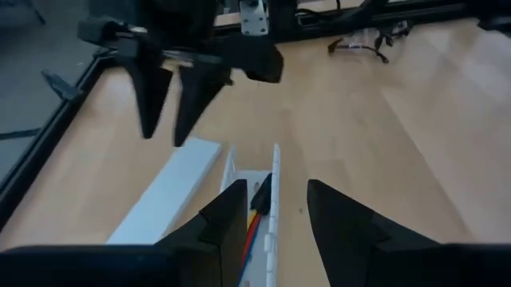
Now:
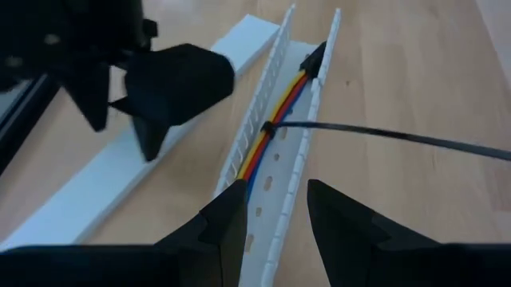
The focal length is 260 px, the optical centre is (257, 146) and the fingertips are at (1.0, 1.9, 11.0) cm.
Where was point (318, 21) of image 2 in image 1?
[260, 146]
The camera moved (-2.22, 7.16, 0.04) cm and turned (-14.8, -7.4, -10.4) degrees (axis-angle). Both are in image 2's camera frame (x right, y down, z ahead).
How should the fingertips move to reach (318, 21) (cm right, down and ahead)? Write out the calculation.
In image 1: (260, 146)
Lens distortion: small
Corrected for the turn = (260, 146) rotated by (14.8, 7.4, 10.4) degrees = (301, 81)
Parallax in y = 81 − 21 = 60 px
Pixels from centre = 81 − 146 = -65 px
Depth = (focal length × move down − pixels from centre × move ahead) ÷ parallax = (260 × 7.16 − (-65) × 0.04) ÷ 60 = (1861.6 − (-2.6)) ÷ 60 = 1864.2 ÷ 60 = 31.1 cm
Right of the camera = (x − centre x) × depth ÷ focal length = (318 − 257) × 31.1 ÷ 260 = 7.3 cm
Down from the camera = (y − centre y) × depth ÷ focal length = (21 − 146) × 31.1 ÷ 260 = -15.0 cm
From the fingertips = (right, down, depth) − fingertips = (7.3, -15.0, 31.1) − (1.0, 1.9, 11.0) = (6.3, -16.9, 20.1) cm
Between the fingers? no
